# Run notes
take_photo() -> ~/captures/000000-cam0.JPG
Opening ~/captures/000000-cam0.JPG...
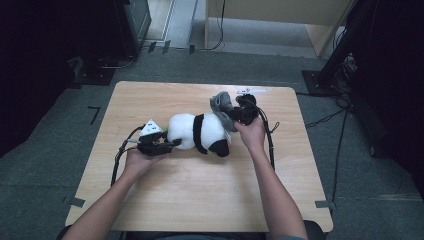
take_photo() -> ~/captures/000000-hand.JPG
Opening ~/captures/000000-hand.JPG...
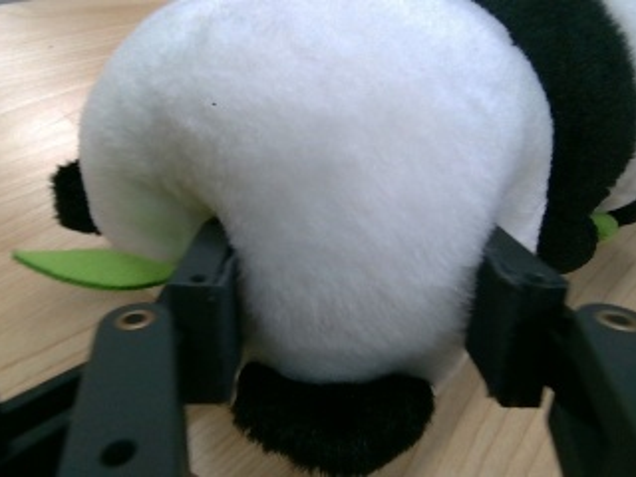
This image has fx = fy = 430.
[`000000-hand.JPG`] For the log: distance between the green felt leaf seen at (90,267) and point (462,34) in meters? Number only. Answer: 0.102
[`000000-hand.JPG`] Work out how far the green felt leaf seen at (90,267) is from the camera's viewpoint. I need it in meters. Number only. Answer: 0.110
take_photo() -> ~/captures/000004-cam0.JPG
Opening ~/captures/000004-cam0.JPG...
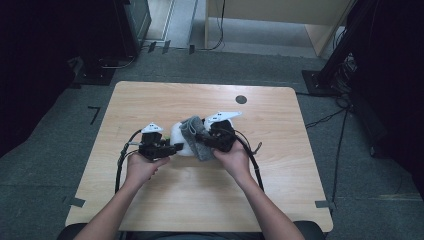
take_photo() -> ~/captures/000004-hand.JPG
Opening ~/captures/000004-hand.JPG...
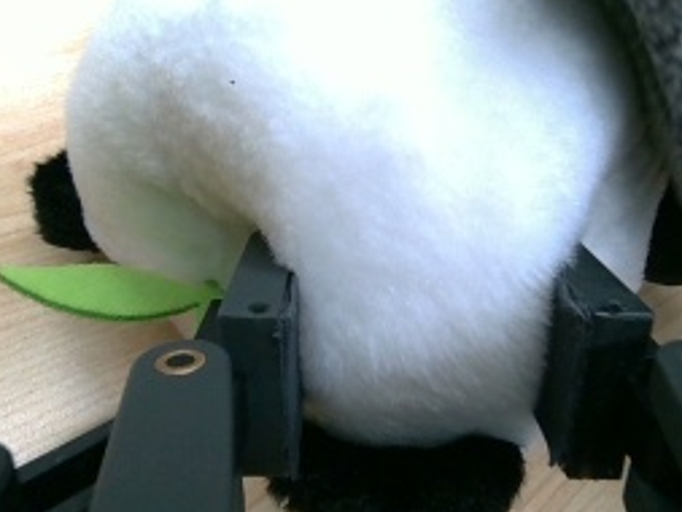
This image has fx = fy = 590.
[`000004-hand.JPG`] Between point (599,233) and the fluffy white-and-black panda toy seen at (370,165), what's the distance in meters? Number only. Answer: 0.042
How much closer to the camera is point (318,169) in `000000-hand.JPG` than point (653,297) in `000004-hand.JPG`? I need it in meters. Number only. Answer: 0.154
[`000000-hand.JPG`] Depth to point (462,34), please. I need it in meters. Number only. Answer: 0.080
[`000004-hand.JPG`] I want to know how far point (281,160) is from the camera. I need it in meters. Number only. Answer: 0.083
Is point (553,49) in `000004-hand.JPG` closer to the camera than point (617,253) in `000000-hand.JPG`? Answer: Yep
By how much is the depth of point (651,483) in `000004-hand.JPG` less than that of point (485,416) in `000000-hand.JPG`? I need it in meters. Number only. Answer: 0.083
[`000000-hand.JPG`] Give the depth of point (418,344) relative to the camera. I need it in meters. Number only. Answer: 0.087
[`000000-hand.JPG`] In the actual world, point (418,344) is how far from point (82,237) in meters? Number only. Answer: 0.144
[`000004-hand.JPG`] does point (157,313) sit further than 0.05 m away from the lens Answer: Yep
